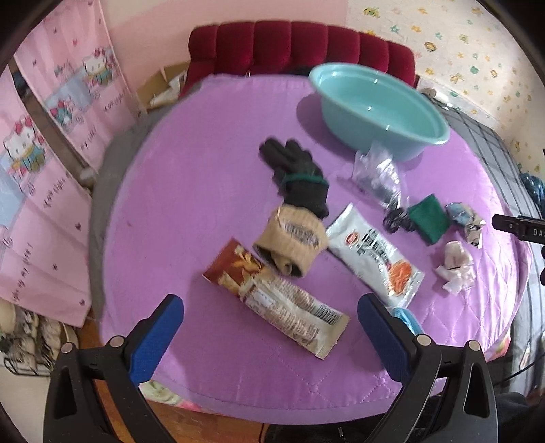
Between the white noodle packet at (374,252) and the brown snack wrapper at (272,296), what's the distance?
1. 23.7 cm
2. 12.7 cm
2. 12.7 cm

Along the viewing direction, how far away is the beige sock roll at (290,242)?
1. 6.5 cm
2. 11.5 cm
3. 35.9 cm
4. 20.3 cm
4. 20.3 cm

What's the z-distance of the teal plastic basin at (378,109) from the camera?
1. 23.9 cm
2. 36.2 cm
2. 36.2 cm

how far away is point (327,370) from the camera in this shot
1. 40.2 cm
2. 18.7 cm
2. 18.7 cm

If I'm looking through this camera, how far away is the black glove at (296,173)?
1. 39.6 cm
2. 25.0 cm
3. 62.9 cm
2. 25.0 cm

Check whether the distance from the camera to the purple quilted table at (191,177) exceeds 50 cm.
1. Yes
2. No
2. No

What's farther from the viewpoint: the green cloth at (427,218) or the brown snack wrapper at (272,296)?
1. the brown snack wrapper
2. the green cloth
2. the green cloth

